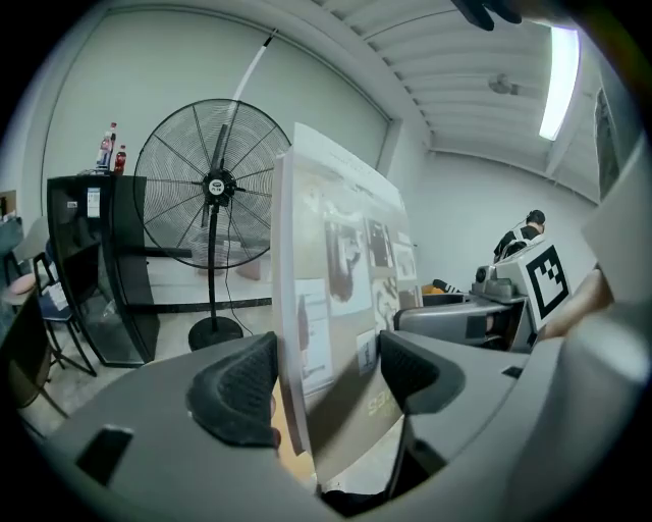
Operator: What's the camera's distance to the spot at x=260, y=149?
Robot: Around 59.6cm.
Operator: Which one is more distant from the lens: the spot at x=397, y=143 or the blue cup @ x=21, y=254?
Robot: Can't see any blue cup.
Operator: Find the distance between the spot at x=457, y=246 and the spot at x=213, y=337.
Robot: Around 287.4cm.
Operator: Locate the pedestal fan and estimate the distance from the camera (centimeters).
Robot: x=213, y=190, 55.4cm
